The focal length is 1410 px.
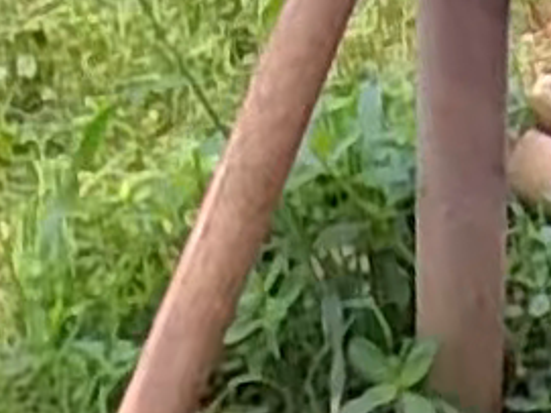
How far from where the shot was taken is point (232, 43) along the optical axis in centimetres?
129.0

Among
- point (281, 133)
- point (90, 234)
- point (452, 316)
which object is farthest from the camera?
point (90, 234)

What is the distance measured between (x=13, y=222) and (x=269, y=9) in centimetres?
39.0

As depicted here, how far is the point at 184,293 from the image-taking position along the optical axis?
0.760 metres

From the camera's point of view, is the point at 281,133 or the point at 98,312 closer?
the point at 281,133

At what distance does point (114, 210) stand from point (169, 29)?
363mm

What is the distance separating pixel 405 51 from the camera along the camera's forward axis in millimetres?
1290

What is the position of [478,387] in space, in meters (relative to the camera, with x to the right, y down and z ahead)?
(0.132, 0.117, 0.919)

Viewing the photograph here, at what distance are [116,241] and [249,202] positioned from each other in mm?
239

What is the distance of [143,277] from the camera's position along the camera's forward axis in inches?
37.95

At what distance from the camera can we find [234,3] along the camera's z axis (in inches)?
52.09

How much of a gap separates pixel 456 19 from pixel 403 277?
0.209 metres

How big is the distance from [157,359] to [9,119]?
17.96 inches

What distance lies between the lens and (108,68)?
124.3 centimetres

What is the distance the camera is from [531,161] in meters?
1.068

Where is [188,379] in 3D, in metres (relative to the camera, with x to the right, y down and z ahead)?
(-0.046, 0.092, 0.772)

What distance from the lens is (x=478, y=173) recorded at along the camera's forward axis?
2.692 ft

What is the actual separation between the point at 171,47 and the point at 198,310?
57.3cm

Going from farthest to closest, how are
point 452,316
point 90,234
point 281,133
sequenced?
point 90,234 > point 452,316 > point 281,133

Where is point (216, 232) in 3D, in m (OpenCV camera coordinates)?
(-0.031, 0.014, 0.758)

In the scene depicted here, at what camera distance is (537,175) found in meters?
1.067

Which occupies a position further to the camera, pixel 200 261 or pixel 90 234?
pixel 90 234
